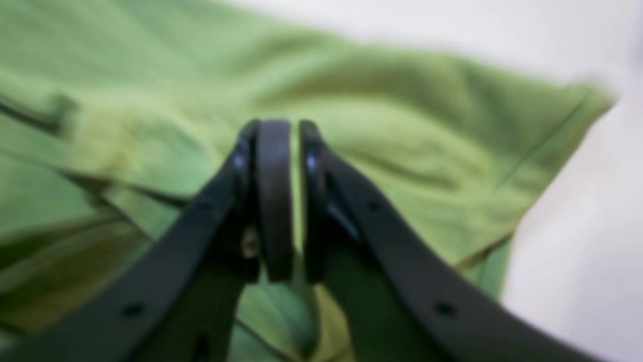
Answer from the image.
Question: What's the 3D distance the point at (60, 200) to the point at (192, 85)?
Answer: Approx. 6.8 cm.

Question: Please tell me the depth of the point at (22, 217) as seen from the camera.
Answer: Approx. 13.4 cm.

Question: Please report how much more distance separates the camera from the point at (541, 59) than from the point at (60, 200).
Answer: Approx. 7.2 cm.

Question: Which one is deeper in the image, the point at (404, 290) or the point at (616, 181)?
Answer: The point at (616, 181).

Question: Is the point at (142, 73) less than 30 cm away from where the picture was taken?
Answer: Yes.

